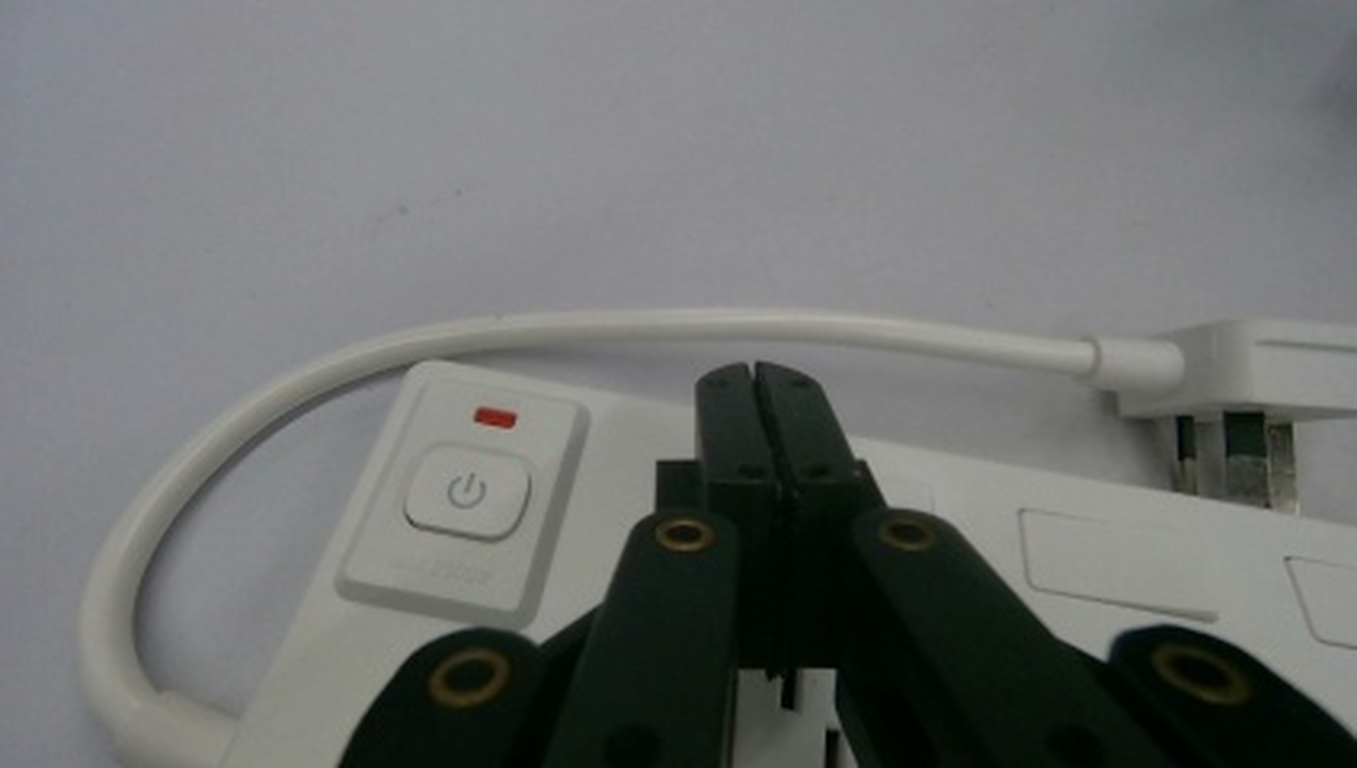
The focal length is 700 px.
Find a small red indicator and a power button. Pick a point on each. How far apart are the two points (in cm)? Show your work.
Small red indicator: at (491, 417), depth ≈ 11.4 cm
Power button: at (468, 484), depth ≈ 10.7 cm
Difference in the image plane ≈ 1.0 cm
Depth difference = 11.4 - 10.7 = 0.7 cm
Straight-line distance = sqrt(difference in the image plane^2 + depth difference^2) = sqrt(1.0^2 + 0.7^2) = 1.2 cm
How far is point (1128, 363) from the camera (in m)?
0.14
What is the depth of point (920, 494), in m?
0.12
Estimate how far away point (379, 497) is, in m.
0.10
